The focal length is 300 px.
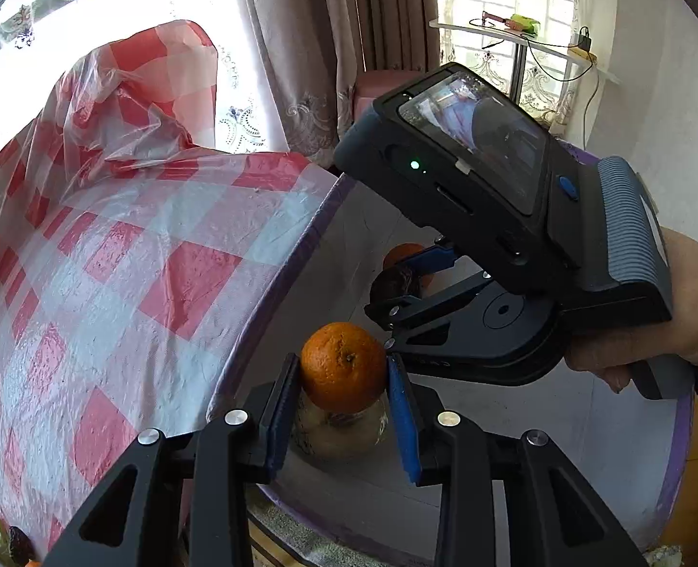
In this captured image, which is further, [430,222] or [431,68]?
[431,68]

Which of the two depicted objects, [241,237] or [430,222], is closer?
[430,222]

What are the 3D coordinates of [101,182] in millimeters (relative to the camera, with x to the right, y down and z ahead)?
(-323, -135, 270)

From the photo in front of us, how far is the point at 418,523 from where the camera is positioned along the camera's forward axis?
15.3cm

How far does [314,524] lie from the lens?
0.08 meters

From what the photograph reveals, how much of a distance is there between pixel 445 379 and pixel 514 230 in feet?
0.57

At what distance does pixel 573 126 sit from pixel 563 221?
1.59 meters

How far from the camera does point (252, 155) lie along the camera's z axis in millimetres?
213

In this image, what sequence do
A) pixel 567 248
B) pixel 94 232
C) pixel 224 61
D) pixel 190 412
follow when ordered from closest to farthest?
pixel 567 248
pixel 190 412
pixel 94 232
pixel 224 61

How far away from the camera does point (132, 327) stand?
142 mm

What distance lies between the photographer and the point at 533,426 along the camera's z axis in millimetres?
182

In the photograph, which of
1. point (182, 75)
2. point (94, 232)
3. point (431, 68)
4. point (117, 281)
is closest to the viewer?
point (117, 281)

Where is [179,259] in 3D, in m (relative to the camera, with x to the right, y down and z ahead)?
(-0.108, -0.016, 0.167)

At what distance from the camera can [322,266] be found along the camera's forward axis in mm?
184

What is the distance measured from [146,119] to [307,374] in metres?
0.28

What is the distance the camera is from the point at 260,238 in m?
0.17

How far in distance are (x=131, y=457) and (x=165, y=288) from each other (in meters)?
0.12

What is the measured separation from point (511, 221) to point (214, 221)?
0.18m

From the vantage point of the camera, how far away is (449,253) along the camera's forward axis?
0.18m

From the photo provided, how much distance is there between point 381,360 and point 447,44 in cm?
166.4

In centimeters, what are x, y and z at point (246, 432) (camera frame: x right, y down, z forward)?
(-2.8, 4.1, 7.0)

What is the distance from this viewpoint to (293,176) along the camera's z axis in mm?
195

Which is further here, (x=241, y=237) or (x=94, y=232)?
(x=94, y=232)
